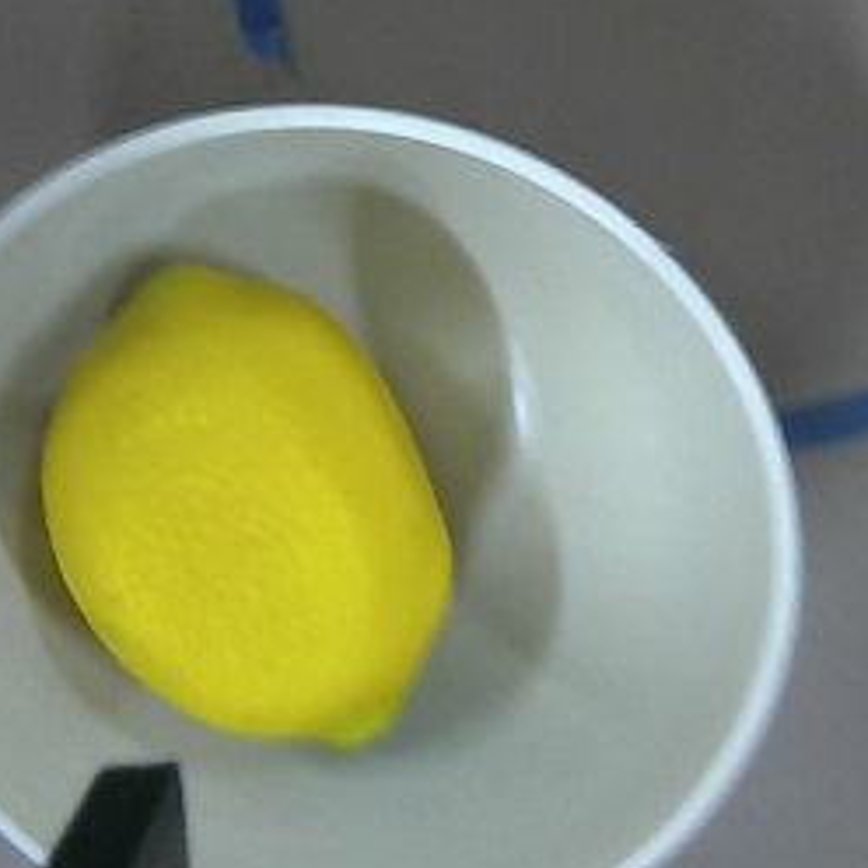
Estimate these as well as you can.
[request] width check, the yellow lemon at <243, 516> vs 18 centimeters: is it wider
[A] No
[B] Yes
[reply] [A] No
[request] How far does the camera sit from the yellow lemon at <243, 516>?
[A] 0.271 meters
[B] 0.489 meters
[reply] [A] 0.271 meters
